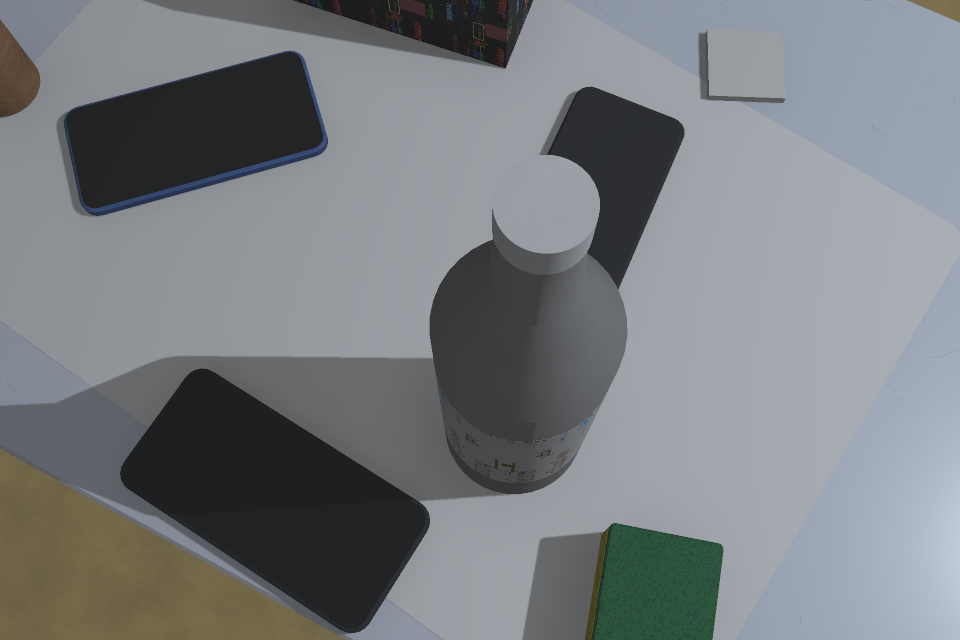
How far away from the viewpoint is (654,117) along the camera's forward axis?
24.66 inches

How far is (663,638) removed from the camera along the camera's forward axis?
50.5 centimetres

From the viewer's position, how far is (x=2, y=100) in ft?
2.031

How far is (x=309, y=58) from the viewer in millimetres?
648

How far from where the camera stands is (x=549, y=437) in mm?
422

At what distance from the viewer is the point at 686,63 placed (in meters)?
0.647

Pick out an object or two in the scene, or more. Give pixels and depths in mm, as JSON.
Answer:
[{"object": "bottle", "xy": [527, 331], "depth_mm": 350}]

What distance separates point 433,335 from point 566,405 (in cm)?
5.7

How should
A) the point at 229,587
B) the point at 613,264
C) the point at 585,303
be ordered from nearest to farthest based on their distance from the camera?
the point at 585,303, the point at 613,264, the point at 229,587

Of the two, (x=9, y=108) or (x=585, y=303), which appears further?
(x=9, y=108)

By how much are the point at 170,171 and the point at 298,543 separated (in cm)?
23.2

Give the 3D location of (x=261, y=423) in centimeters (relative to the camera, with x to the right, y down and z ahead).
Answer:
(-11.9, 5.6, 57.1)

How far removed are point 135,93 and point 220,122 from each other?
5.6 centimetres

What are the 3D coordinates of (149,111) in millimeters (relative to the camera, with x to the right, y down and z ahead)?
(-198, -125, 628)

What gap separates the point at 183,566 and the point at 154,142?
0.993 meters

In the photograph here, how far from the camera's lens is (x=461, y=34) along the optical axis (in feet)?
2.056

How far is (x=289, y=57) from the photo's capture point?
2.096ft

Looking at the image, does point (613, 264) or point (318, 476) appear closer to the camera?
point (318, 476)
